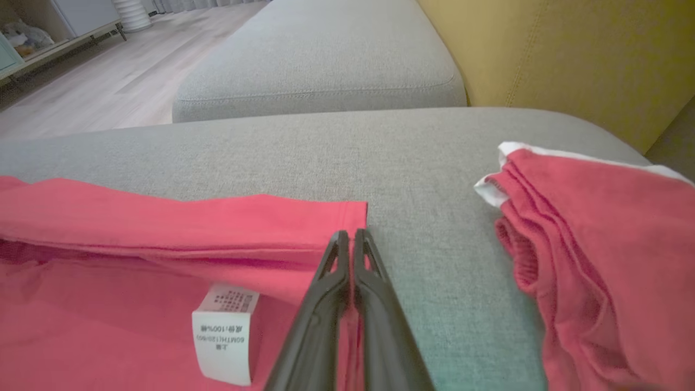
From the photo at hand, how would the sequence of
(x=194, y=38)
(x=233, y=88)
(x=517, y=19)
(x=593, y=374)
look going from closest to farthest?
(x=593, y=374)
(x=517, y=19)
(x=233, y=88)
(x=194, y=38)

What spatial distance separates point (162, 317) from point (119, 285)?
0.126 feet

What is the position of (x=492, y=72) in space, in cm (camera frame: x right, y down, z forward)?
(22.5, -22.6, 41.1)

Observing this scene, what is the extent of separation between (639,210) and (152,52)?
2.616 meters

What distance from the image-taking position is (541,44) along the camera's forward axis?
0.336m

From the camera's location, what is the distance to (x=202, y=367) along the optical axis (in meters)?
0.117

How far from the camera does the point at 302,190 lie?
0.679 ft

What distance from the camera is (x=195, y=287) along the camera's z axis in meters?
0.146

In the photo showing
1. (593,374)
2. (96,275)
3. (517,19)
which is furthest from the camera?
(517,19)

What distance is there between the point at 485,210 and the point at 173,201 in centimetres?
21.4

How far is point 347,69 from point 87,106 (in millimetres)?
1662

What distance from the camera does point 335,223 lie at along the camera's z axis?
15.3 cm

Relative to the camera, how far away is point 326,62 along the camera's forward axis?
0.466 metres

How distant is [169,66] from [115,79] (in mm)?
321

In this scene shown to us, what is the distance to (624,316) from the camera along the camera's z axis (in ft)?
0.307

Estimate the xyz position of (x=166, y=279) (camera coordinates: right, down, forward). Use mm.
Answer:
(-103, 36, 149)

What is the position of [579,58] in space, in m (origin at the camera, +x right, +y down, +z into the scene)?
(0.302, -0.206, 0.333)

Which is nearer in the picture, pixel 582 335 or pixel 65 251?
pixel 582 335

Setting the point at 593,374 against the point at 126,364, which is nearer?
the point at 593,374

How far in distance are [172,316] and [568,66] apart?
0.505m

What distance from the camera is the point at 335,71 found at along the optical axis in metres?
0.449

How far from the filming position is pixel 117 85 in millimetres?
1492

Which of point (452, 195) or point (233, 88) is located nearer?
point (452, 195)
